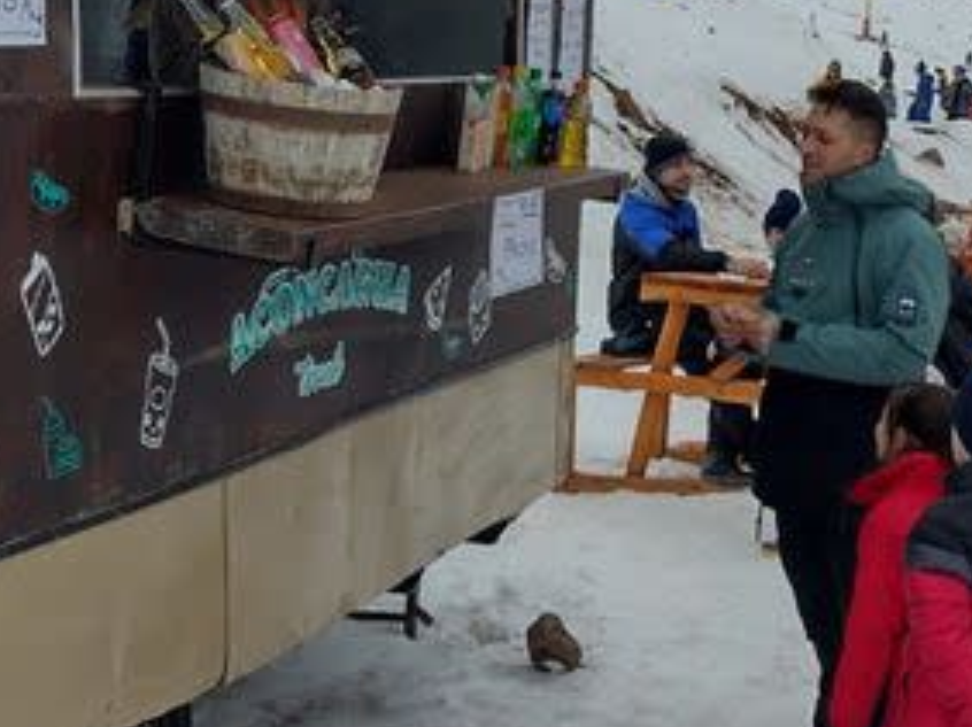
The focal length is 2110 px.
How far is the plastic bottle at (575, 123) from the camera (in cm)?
689.5
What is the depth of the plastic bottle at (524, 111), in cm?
649.6
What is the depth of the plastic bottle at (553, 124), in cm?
668.0
